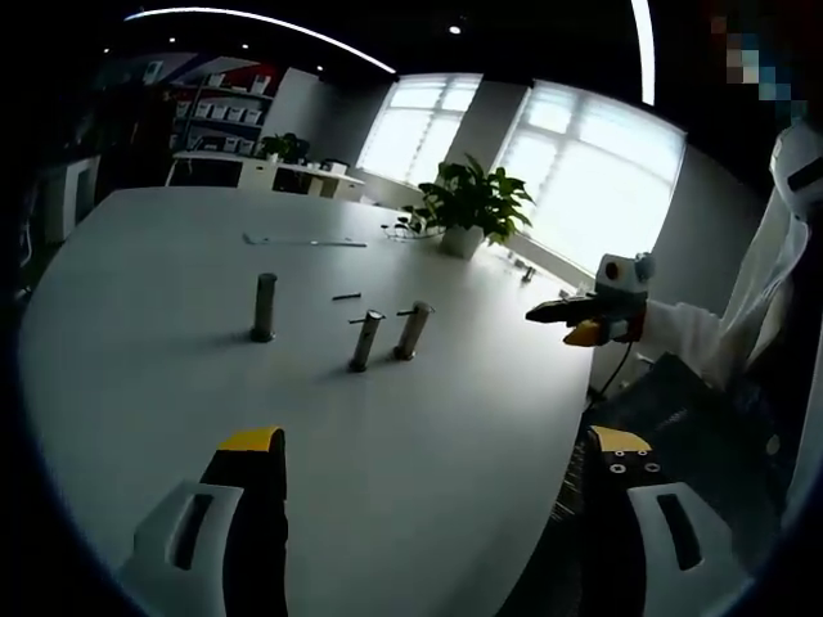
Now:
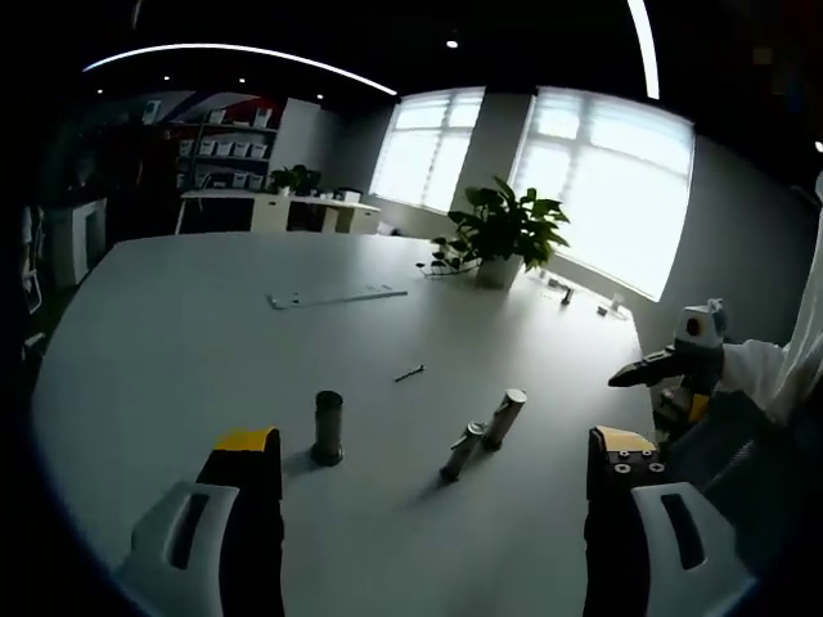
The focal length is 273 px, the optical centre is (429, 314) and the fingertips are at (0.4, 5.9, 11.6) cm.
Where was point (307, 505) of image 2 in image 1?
[234, 367]
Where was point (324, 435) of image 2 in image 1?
[259, 309]
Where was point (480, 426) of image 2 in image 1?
[379, 314]
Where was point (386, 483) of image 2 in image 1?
[301, 362]
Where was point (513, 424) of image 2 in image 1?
[422, 335]
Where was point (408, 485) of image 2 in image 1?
[319, 366]
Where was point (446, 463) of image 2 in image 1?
[354, 354]
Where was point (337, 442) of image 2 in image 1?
[269, 324]
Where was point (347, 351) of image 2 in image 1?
[301, 277]
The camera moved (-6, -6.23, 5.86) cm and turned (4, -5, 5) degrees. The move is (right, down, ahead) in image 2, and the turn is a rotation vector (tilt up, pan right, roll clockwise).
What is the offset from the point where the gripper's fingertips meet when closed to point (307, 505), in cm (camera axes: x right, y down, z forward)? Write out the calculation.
In image 1: (234, 367)
Lens distortion: too large to triangulate
Depth by eye ≈ 14.4 cm
Right of the camera ≈ -8.6 cm
Down from the camera ≈ 13.6 cm
From the fingertips = (right, down, depth) - fingertips = (-8.6, 13.6, 14.4) - (0.4, 5.9, 11.6) = (-9.0, 7.7, 2.8) cm
Between the fingers? no
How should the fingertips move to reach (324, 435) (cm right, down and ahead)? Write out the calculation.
In image 1: (259, 309)
Lens distortion: too large to triangulate
Depth by eye ≈ 17.1 cm
Right of the camera ≈ -7.4 cm
Down from the camera ≈ 8.6 cm
From the fingertips = (right, down, depth) - fingertips = (-7.4, 8.6, 17.1) - (0.4, 5.9, 11.6) = (-7.8, 2.7, 5.5) cm
Between the fingers? no
